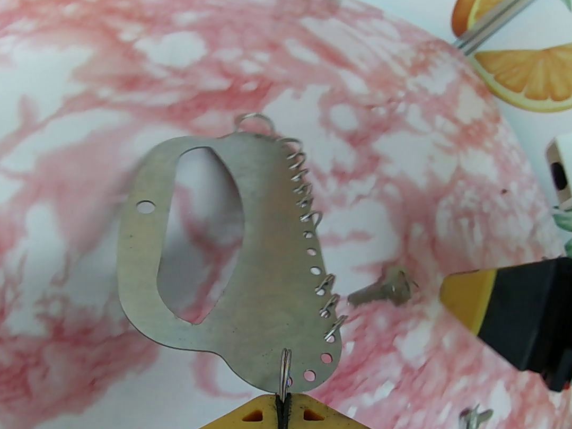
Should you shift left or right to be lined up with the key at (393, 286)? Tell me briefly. Should be right.
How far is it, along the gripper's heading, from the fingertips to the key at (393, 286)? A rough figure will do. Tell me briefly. About 5 inches, forward only.
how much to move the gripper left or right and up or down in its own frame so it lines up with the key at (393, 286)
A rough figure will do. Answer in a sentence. Go 3 inches right and 2 inches down.
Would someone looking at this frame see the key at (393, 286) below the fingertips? No.
